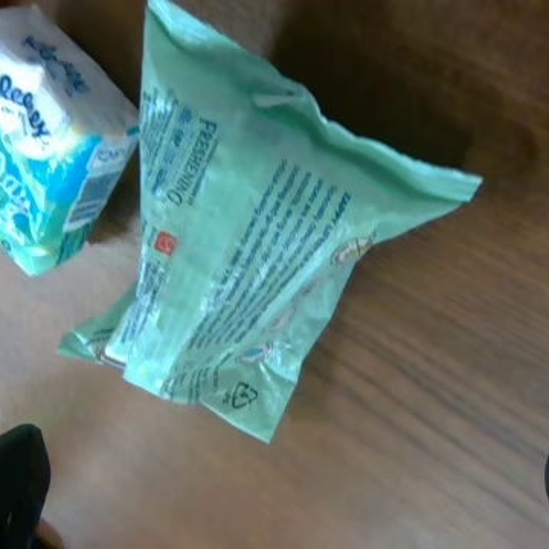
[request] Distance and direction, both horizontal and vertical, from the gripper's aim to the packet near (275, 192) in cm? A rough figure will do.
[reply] left by 0 and up by 4
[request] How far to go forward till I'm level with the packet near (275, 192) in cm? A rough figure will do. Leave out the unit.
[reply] 3
